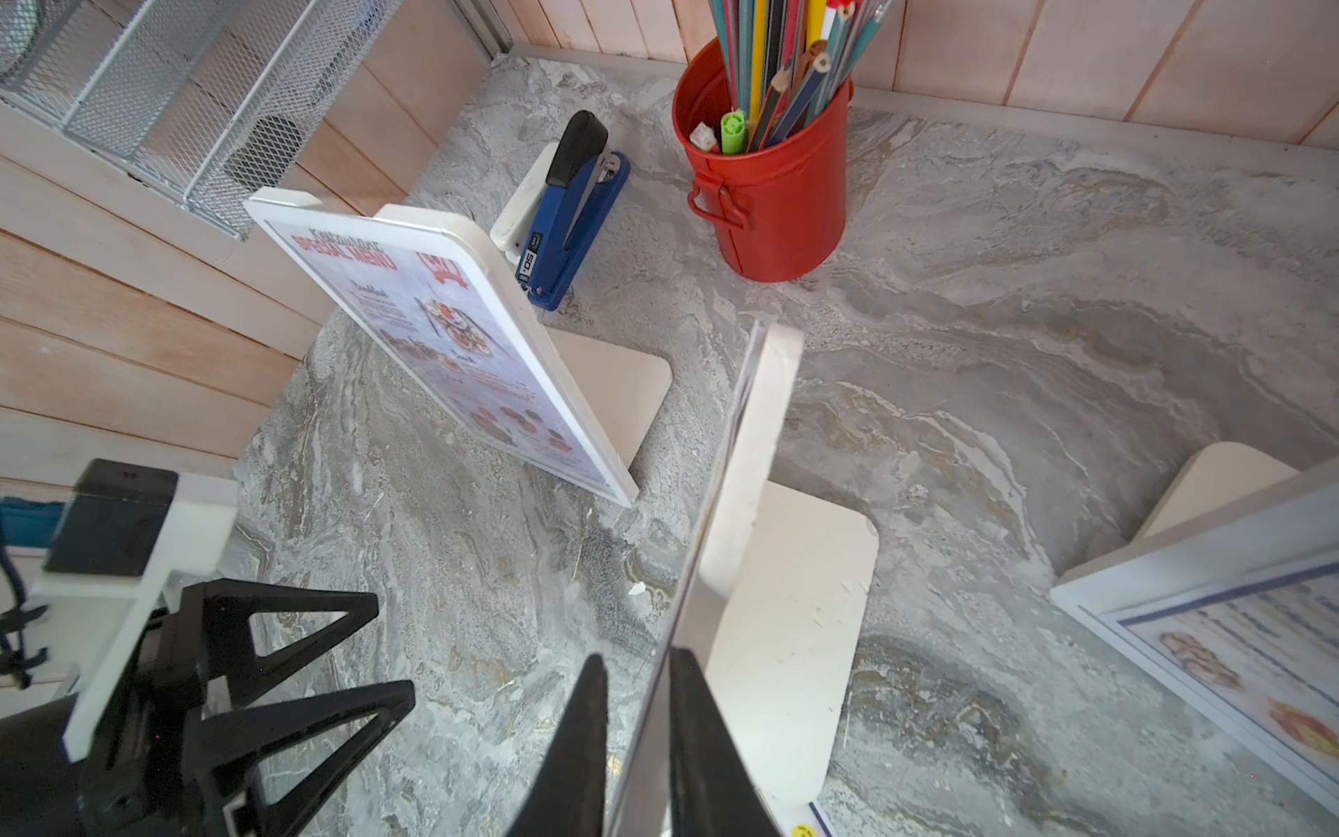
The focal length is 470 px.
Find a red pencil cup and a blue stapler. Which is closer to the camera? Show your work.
Red pencil cup: pixel (774, 193), depth ≈ 26.7 cm
Blue stapler: pixel (551, 219), depth ≈ 39.3 cm
Depths: 26.7 < 39.3
Closer: red pencil cup
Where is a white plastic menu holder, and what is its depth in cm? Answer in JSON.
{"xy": [555, 396], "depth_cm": 22.9}
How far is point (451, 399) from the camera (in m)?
0.335
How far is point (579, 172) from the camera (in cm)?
39.5
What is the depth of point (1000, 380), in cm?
27.2
